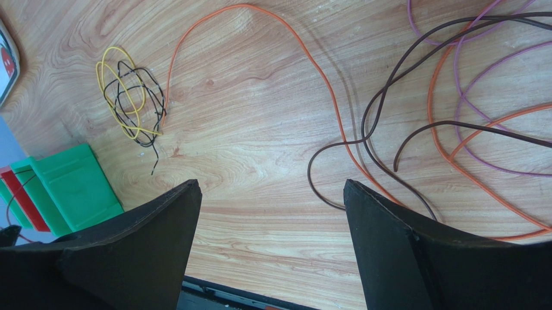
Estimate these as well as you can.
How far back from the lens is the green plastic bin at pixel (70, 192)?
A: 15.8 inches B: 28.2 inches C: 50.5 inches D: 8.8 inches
A: 15.8 inches
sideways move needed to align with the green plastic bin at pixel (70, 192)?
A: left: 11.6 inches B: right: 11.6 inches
A: left: 11.6 inches
